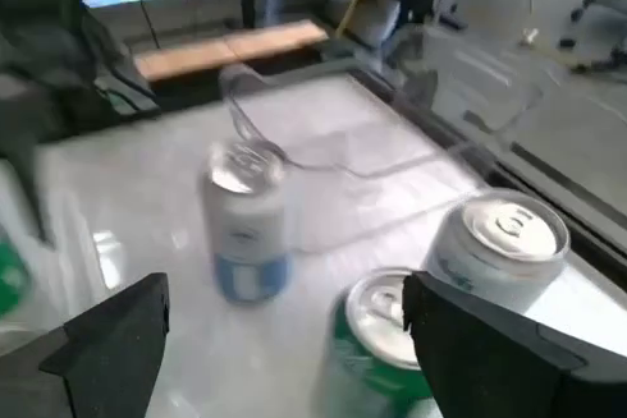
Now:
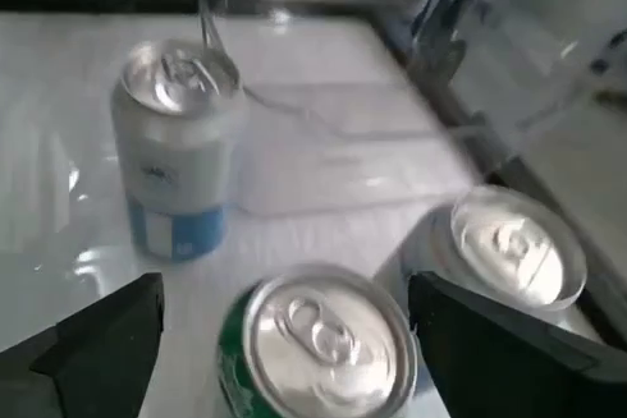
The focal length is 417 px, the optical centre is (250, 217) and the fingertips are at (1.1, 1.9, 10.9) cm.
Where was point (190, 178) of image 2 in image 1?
[266, 235]
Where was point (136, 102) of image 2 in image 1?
[222, 189]
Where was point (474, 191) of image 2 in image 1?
[476, 195]
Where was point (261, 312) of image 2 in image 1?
[360, 308]
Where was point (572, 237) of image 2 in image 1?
[552, 210]
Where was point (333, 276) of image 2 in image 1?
[398, 274]
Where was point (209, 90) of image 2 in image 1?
[266, 170]
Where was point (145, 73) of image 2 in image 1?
[219, 166]
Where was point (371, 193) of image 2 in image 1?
[396, 213]
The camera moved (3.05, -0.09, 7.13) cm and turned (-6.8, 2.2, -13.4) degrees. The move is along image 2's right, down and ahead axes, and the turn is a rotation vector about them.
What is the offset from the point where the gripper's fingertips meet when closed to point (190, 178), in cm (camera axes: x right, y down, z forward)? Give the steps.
Match in image 1: (266, 235)
Lens distortion: small
With the camera's turn undone = (266, 235) rotated by (6.8, -2.2, 13.4) degrees = (251, 187)
Shift in x = 251 - 190 = 61 px
Pixels from centre = 251 - 250 = 1 px
Depth = (focal length · move right - pixels from centre · move ahead) / shift = (417 · 3.05 - 1 · 7.13) / 61 = (1271.85 - 7.13) / 61 = 1264.72 / 61 = 20.7 cm
Right of the camera = (x - centre x) · depth / focal length = (190 - 250) · 20.7 / 417 = -3.0 cm
Down from the camera = (y - centre y) · depth / focal length = (178 - 217) · 20.7 / 417 = -1.9 cm
Offset = (right, down, depth) - fingertips = (-3.0, -1.9, 20.7) - (1.1, 1.9, 10.9) = (-4.1, -3.8, 9.8) cm
Is that point where the fingertips would close? no
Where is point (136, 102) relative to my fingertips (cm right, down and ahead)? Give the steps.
Match in image 1: (222, 189)
Lens distortion: small
With the camera's turn undone = (222, 189) rotated by (6.8, -2.2, 13.4) degrees = (219, 131)
Shift in x = 219 - 136 = 83 px
Pixels from centre = 219 - 250 = -31 px
Depth = (focal length · move right - pixels from centre · move ahead) / shift = (417 · 3.05 - (-31) · 7.13) / 83 = (1271.85 - (-221.03)) / 83 = 1492.88 / 83 = 18.0 cm
Right of the camera = (x - centre x) · depth / focal length = (136 - 250) · 18.0 / 417 = -4.9 cm
Down from the camera = (y - centre y) · depth / focal length = (102 - 217) · 18.0 / 417 = -5.0 cm
Offset = (right, down, depth) - fingertips = (-4.9, -5.0, 18.0) - (1.1, 1.9, 10.9) = (-6.0, -6.9, 7.1) cm
Is that point where the fingertips would close? no
